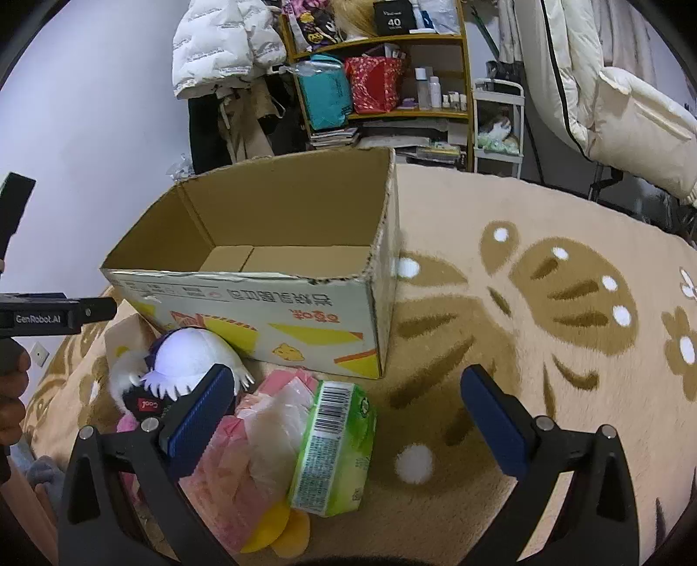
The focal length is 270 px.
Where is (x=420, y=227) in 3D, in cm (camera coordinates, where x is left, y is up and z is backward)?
(-8.5, 7.3, -30.4)

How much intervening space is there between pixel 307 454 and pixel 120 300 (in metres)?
0.403

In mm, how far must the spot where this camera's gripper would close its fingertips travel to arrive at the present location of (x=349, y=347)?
24

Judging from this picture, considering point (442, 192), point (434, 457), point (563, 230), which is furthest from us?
point (442, 192)

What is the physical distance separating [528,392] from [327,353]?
148mm

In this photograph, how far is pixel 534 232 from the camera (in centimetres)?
26.1

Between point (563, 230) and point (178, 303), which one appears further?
point (563, 230)

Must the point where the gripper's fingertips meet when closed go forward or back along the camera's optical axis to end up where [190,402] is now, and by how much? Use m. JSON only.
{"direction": "back", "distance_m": 0.057}

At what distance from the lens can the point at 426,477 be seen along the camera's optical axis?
0.133 metres

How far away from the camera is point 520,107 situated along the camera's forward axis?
2.059ft

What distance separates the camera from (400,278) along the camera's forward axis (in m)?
0.250

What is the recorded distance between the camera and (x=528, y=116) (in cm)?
79.5

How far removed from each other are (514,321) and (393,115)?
38.52 inches

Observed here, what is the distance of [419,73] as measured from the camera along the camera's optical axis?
2.459 feet

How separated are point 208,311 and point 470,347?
190mm

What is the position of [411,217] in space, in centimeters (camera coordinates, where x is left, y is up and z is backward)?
(-7.8, 8.9, -32.1)

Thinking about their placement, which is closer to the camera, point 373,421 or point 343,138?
point 373,421

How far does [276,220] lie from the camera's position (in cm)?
27.0

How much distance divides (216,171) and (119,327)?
19.0 centimetres

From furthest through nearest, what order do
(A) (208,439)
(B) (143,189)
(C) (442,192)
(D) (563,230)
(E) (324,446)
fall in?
(B) (143,189)
(C) (442,192)
(D) (563,230)
(E) (324,446)
(A) (208,439)

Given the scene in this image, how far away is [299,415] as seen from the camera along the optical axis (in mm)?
148

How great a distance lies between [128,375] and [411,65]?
50.80 inches

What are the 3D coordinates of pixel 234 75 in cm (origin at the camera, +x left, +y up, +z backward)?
(38.3, 72.0, -62.9)

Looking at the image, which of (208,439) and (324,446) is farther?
(324,446)

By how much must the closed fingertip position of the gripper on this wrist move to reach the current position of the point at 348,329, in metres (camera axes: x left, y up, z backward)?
(0.001, 0.016, -0.007)

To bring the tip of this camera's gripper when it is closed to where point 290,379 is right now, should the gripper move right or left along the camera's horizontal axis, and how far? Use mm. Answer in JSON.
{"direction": "left", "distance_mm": 40}

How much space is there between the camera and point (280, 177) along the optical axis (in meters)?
0.229
